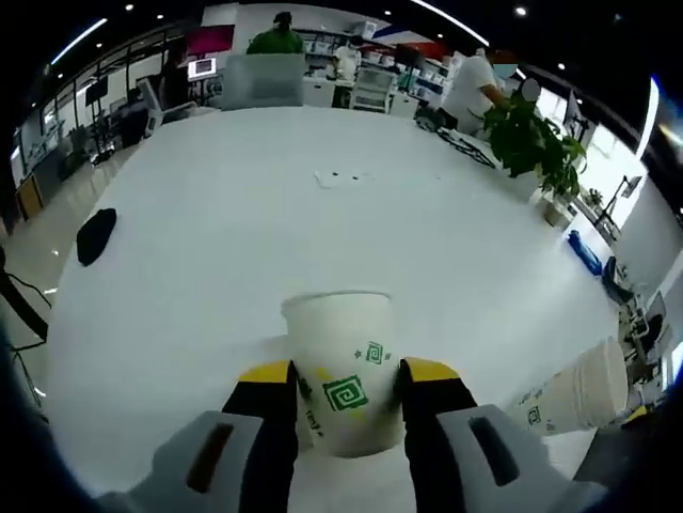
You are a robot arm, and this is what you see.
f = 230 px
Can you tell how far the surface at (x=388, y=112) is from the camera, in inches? 93.8 inches
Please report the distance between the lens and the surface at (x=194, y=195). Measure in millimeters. 270 millimeters
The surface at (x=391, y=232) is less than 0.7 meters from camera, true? yes
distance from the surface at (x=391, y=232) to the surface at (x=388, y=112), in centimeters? 277.7 centimeters
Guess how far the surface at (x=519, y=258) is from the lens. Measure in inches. 12.3 inches
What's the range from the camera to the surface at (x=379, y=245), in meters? 0.264 meters
